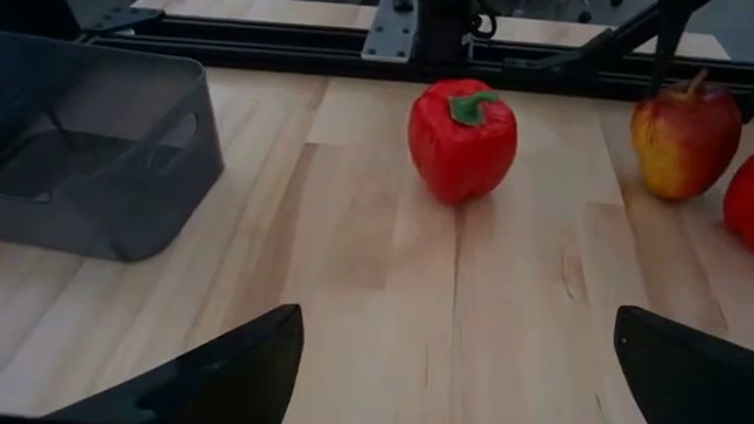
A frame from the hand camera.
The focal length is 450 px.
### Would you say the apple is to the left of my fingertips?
No

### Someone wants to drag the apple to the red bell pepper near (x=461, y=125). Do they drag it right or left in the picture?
Left

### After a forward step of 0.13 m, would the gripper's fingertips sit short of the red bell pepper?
Yes

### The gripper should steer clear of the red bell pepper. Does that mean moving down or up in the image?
Down

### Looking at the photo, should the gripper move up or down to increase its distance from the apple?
Down

